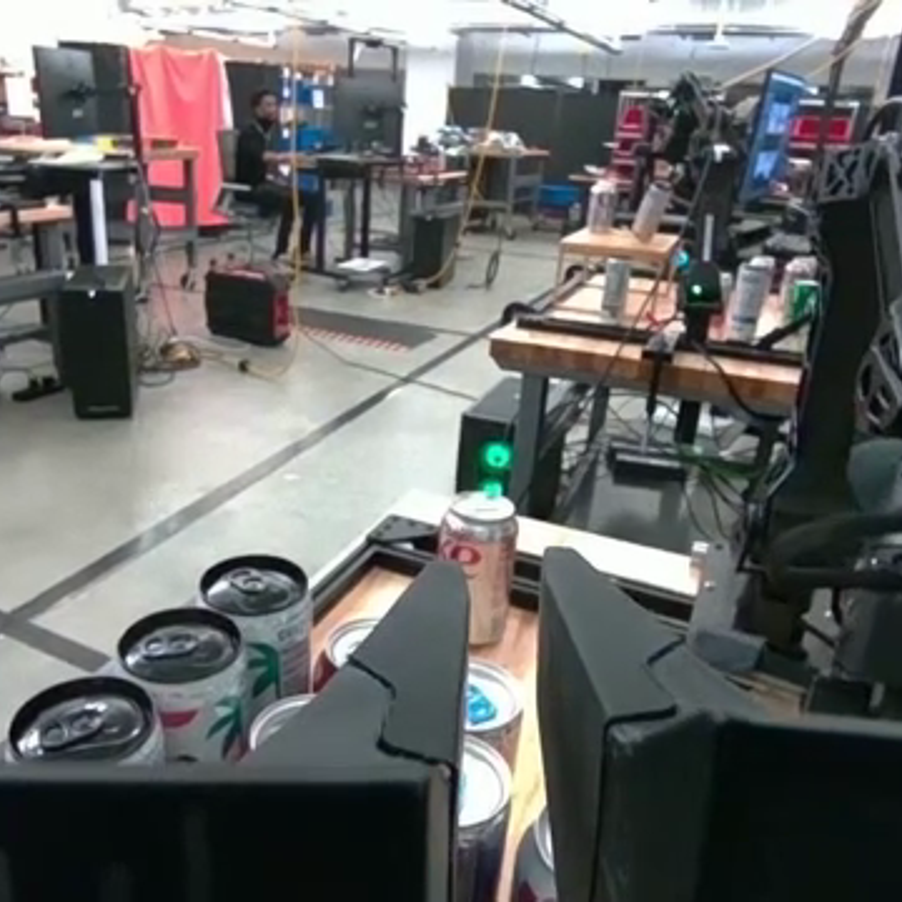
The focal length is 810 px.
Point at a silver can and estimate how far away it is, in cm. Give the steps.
Pixel: (479, 517)
Opposite edges: (478, 494), (478, 645)
Span in the image = 645 - 494 = 151 px
Actual span ≈ 12.9 cm
Depth = focal length × actual span / span in the image = 810 × 12.9 / 151 = 69.2 cm
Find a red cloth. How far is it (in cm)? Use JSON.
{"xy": [174, 73], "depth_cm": 468.9}
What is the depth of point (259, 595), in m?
0.399
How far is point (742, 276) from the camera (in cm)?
187.2
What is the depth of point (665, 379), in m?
1.701
